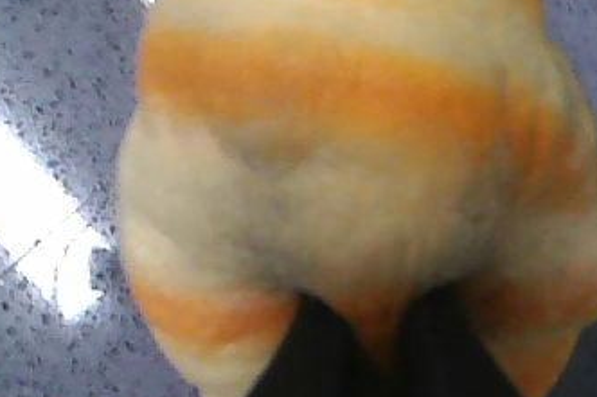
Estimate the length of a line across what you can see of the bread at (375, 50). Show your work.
Real span ≈ 5.7 cm
Opposite edges: (138, 75), (544, 33)
Span in pixels = √((544 − 138)² + (75 − 33)²) = 408 px
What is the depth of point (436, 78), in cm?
10.8
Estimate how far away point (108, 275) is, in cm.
26.3
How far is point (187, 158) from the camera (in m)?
0.11
